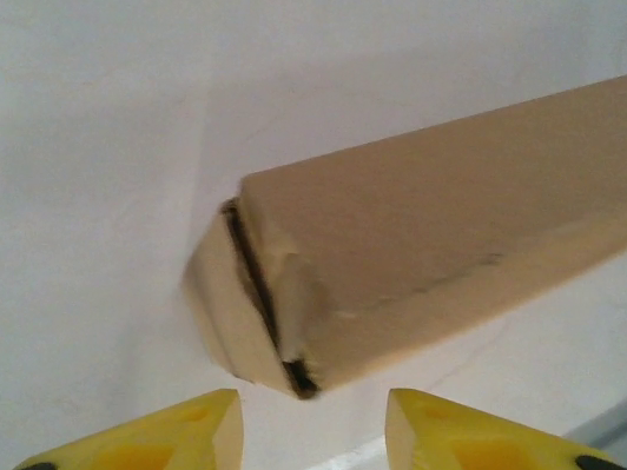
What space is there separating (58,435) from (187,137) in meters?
0.17

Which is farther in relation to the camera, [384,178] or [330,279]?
[384,178]

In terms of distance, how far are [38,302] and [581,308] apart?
1.169 feet

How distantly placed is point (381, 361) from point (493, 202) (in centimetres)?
4.9

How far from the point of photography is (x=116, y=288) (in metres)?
0.24

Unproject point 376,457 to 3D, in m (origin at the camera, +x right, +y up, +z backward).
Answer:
(0.037, -0.131, -0.270)

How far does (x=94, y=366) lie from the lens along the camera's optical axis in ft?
0.76

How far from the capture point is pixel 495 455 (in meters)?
0.07

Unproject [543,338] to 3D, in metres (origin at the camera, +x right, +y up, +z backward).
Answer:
(0.162, -0.073, -0.326)

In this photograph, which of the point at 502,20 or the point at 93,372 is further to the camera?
the point at 502,20

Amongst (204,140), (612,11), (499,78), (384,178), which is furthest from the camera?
(612,11)

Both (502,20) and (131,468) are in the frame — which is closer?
(131,468)

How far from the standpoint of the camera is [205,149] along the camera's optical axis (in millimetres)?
274

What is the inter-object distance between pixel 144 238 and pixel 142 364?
67 millimetres

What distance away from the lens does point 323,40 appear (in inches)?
12.47

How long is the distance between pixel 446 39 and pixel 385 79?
0.07 meters

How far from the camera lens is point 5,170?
23.7cm

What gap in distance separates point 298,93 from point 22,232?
0.18m

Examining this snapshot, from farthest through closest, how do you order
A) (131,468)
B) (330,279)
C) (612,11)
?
(612,11) → (330,279) → (131,468)

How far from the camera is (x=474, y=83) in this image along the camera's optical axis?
1.156 feet

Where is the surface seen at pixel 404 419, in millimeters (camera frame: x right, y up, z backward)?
(15, -31, -77)

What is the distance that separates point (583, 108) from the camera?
151mm

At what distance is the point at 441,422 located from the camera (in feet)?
0.25
